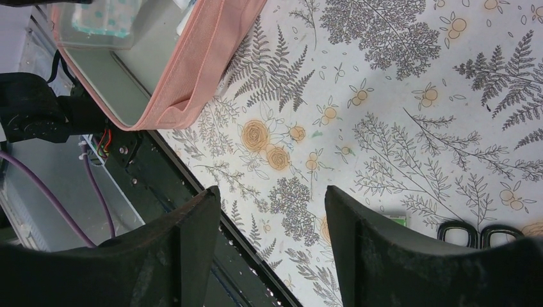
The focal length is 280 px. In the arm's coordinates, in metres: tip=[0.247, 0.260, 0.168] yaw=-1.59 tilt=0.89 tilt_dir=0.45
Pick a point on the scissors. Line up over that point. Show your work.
Scissors: pixel (492, 229)
Where the gripper would land: (349, 158)
Error right in the picture ~ 0.124 m
Error up in the picture ~ -0.057 m
Picture right, in the arm's axes = (cos(yaw), sin(yaw)) = (cos(-1.59), sin(-1.59)) = (-0.019, -1.000)
Picture up, in the arm's axes = (-sin(yaw), cos(yaw)) = (1.000, -0.019)
Move = error right * picture right + error up * picture up = 0.124 * (-0.019, -1.000) + (-0.057) * (1.000, -0.019) = (-0.059, -0.123) m
Target = tip + move = (0.247, 0.260) + (-0.059, -0.123) = (0.188, 0.137) m
Length of the move = sqrt((-0.059)**2 + (-0.123)**2) = 0.136 m
Lined up already (within 0.02 m)? 0.136 >= 0.02, so no
